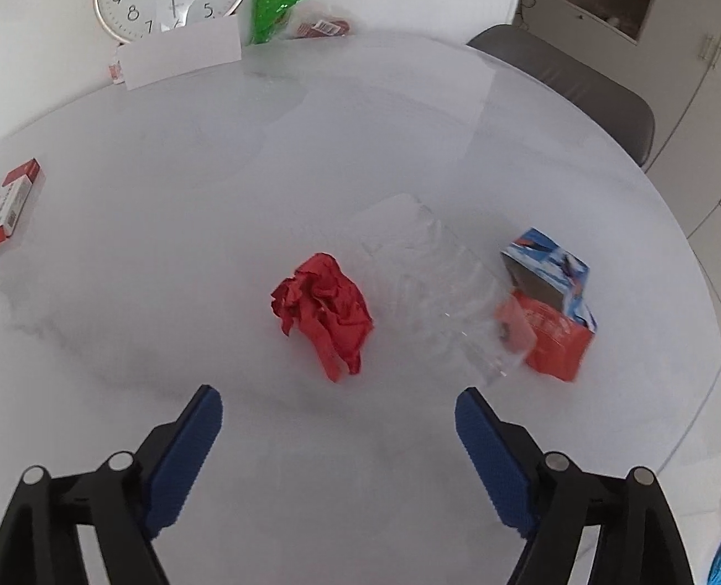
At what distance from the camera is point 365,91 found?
387 mm

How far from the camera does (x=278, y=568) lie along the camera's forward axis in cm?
13.7

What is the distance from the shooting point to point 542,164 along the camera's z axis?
35.3 centimetres

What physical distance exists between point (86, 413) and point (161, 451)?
16.3cm

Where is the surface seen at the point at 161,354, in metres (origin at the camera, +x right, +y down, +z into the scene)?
(-0.128, 0.039, 0.191)

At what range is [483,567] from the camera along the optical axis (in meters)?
0.14

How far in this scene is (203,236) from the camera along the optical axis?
0.24 metres

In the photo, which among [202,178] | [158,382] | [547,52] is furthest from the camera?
[547,52]

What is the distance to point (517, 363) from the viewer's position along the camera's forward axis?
216mm

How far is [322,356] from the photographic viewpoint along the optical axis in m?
0.19

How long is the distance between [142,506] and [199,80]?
0.52 meters

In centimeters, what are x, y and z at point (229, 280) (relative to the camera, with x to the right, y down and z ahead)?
(-9.1, -0.9, 22.5)

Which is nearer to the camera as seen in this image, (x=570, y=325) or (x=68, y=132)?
(x=570, y=325)

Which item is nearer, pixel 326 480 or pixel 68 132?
pixel 326 480

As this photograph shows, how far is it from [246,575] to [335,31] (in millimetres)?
756

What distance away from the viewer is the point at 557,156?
0.37 metres

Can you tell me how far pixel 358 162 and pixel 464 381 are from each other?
215mm

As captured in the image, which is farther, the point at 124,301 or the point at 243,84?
the point at 243,84

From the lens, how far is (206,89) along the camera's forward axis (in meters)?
0.37

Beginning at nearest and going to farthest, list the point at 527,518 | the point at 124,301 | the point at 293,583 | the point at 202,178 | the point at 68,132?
the point at 527,518 < the point at 293,583 < the point at 124,301 < the point at 202,178 < the point at 68,132

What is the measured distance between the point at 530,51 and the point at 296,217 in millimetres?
738

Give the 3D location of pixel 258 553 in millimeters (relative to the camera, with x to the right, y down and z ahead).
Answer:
(-53, 143, 140)

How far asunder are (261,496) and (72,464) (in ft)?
0.44
